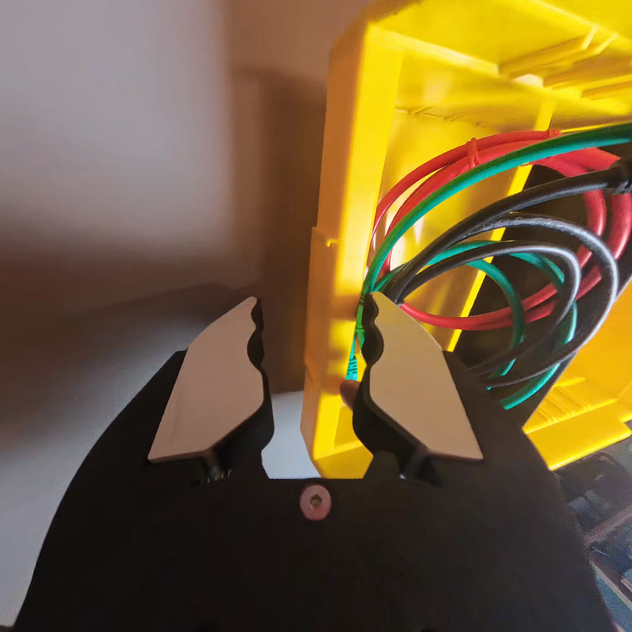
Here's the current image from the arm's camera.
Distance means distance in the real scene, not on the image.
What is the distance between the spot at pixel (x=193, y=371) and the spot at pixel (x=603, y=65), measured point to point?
16.1 cm.
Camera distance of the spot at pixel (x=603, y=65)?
8.4 cm.
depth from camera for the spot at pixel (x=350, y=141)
8.8 cm.
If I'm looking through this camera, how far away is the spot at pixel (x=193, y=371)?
8.3 cm.
